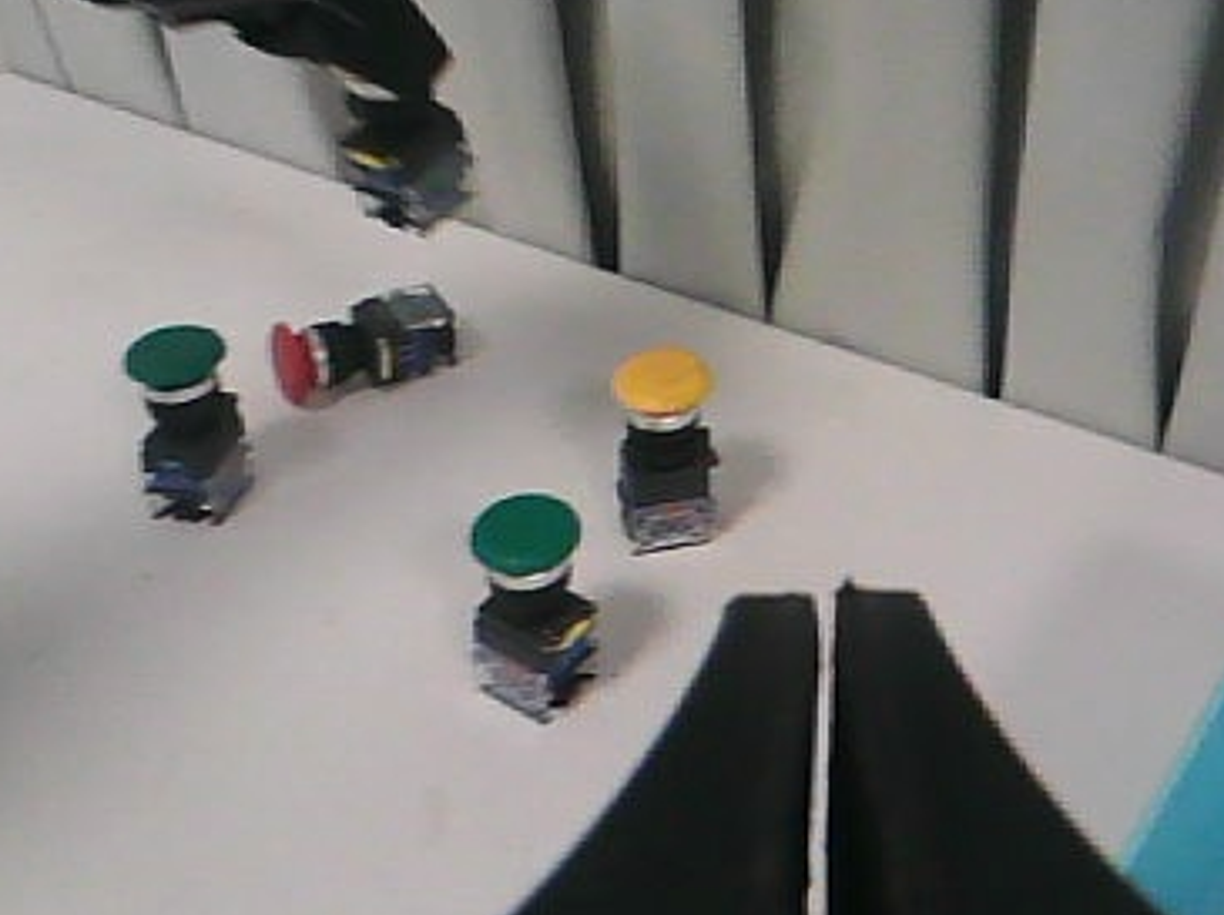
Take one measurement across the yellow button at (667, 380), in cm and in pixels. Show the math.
Physical size: about 3.8 cm
Opposite edges: (615, 380), (712, 380)
Size in the image = 712 - 615 = 97 px
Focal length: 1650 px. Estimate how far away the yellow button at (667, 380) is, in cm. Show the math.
Distance from the camera = focal length * physical size / size in the image = 1650 * 3.8 / 97 = 64.6 cm
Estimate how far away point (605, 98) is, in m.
0.813
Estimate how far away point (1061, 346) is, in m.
0.728
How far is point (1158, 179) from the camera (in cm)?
65.6
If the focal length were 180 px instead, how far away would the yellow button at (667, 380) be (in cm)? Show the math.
Distance from the camera = focal length * physical size / size in the image = 180 * 3.8 / 97 = 7.1 cm
